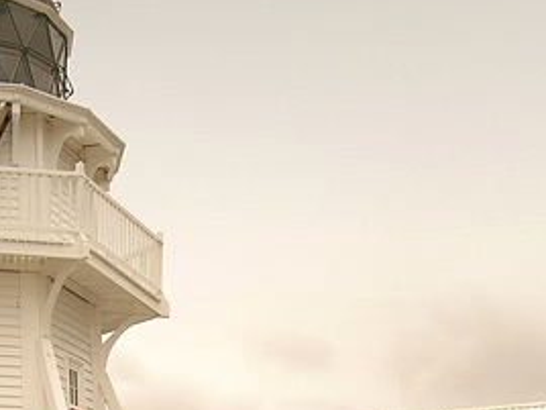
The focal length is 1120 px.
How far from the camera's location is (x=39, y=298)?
1670 cm

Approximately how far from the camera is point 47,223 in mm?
16368

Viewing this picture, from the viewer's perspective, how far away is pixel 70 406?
57.0 ft

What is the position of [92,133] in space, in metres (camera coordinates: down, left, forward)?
(-1.18, 2.98, 18.59)

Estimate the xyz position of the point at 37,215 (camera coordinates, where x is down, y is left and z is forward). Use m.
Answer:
(0.14, 3.46, 16.38)

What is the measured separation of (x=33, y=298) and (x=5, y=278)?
534 millimetres

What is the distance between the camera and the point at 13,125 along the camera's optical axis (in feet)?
57.5

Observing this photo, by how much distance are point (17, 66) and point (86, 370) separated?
5214mm

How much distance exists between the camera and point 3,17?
18.8 metres

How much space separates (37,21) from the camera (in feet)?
63.3

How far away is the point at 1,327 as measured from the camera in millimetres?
16516

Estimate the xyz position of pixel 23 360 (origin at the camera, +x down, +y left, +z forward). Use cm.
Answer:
(230, 373, 1646)

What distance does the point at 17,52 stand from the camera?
18.9m

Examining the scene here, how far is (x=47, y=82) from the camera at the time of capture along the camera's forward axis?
63.7 feet

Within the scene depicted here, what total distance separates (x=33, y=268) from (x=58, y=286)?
0.45m
